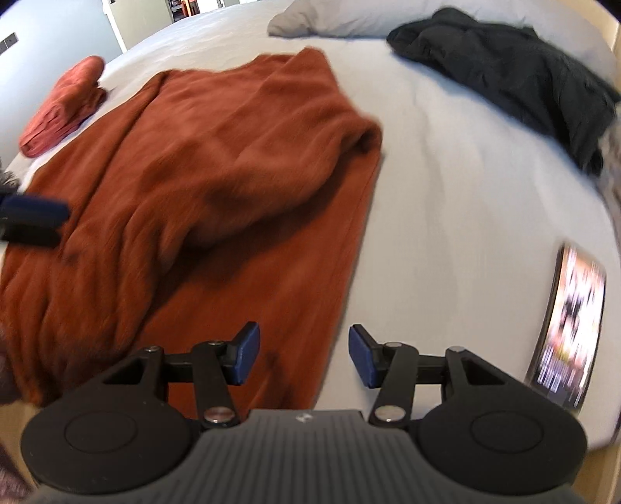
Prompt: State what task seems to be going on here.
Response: Someone or something seems to be folding or tidying clothes on a bed.

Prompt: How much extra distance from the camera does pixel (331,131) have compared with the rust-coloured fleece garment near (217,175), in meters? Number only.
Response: 0.065

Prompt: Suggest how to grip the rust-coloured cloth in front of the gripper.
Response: Pinch an edge gently.

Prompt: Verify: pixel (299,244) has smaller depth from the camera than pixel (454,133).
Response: Yes.

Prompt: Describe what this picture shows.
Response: A black gripper with blue-tipped fingers is over a pale bed-like surface holding a spread-out rust-coloured cloth, a rolled or folded reddish cloth, a crumpled black cloth, a grey pillow-like item and a phone with its screen lit.

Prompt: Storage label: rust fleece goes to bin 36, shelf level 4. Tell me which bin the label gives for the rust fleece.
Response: Bin 36

